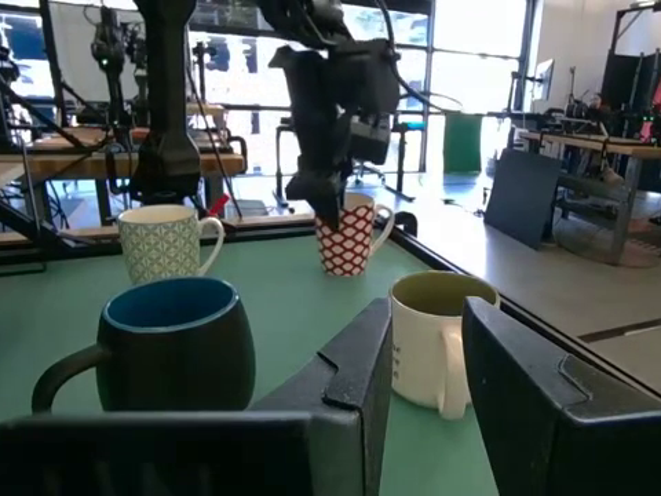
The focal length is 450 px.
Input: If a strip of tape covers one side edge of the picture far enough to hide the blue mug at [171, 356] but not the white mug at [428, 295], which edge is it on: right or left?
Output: Left.
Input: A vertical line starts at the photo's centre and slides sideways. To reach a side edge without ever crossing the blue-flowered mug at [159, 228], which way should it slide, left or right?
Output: Right.
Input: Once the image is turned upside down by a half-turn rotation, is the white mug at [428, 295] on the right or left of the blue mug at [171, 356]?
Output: Left.
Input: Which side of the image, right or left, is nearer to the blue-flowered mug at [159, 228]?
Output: Left.
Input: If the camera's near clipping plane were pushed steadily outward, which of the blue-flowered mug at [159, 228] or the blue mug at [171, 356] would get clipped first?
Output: The blue mug.
